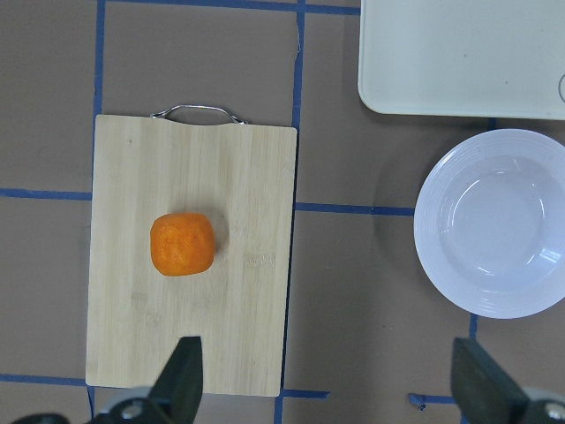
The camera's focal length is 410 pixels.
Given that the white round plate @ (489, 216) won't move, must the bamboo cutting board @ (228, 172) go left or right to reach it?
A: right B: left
A
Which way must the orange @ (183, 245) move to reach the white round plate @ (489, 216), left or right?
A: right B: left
A
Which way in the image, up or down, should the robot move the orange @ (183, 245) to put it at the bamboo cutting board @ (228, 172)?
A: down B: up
B
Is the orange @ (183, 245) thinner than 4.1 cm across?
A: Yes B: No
B
